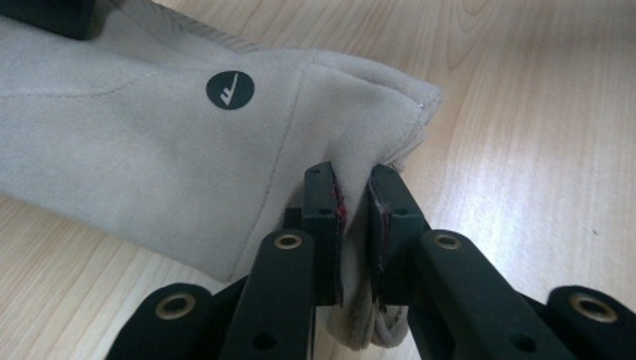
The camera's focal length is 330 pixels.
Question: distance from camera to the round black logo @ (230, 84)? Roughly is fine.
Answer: It's 13 cm away.

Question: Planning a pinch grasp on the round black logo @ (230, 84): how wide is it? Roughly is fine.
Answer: Close to 2 cm.

